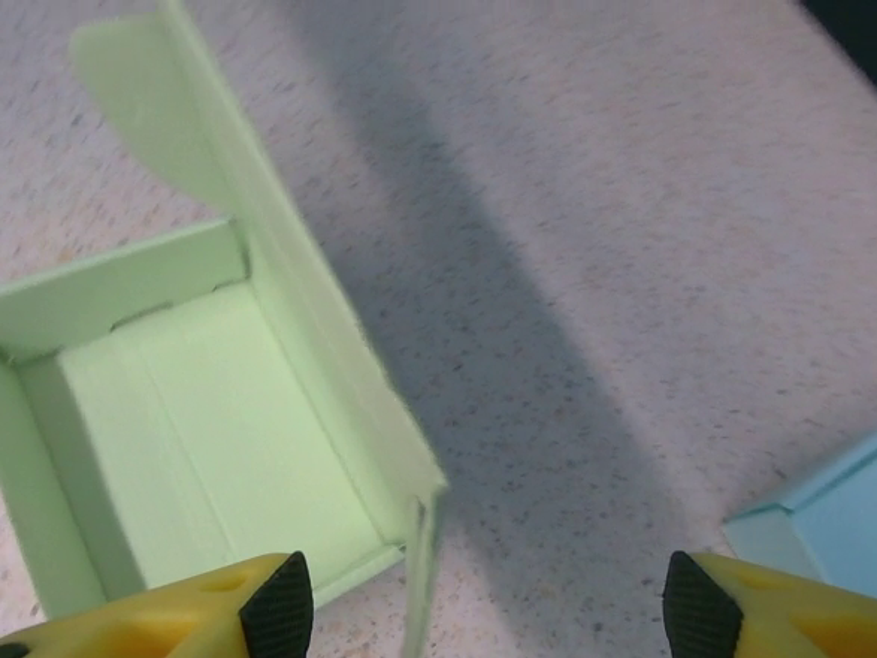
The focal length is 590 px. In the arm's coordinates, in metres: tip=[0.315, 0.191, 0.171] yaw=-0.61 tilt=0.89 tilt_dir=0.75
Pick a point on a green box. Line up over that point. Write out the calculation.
Green box: pixel (203, 417)
Going straight down, the gripper lands at: (391, 601)
Error right in the image ≈ -0.083 m
Error up in the image ≈ 0.072 m
Image right, in the arm's axes = (cos(yaw), sin(yaw)) = (cos(-0.61), sin(-0.61)) = (0.820, -0.573)
Image up, in the arm's axes = (-sin(yaw), cos(yaw)) = (0.573, 0.820)
Move = error right × image right + error up × image up = -0.083 × (0.820, -0.573) + 0.072 × (0.573, 0.820) = (-0.027, 0.107) m
Target = tip + move = (0.315, 0.191) + (-0.027, 0.107) = (0.288, 0.298) m
Length of the move = √((-0.027)² + 0.107²) = 0.110 m
Lined up before the move (within 0.02 m)? 0.110 ≥ 0.02, so no
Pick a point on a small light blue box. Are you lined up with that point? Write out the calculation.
Small light blue box: pixel (864, 524)
Going straight down, the gripper lands at: (391, 601)
Error right in the image ≈ 0.199 m
Error up in the image ≈ 0.029 m
Image right, in the arm's axes = (cos(yaw), sin(yaw)) = (cos(-0.61), sin(-0.61)) = (0.820, -0.573)
Image up, in the arm's axes = (-sin(yaw), cos(yaw)) = (0.573, 0.820)
Move = error right × image right + error up × image up = 0.199 × (0.820, -0.573) + 0.029 × (0.573, 0.820) = (0.180, -0.090) m
Target = tip + move = (0.315, 0.191) + (0.180, -0.090) = (0.495, 0.101) m
Length of the move = √(0.180² + (-0.090)²) = 0.201 m
Lined up (within 0.02 m)? 0.201 ≥ 0.02, so no
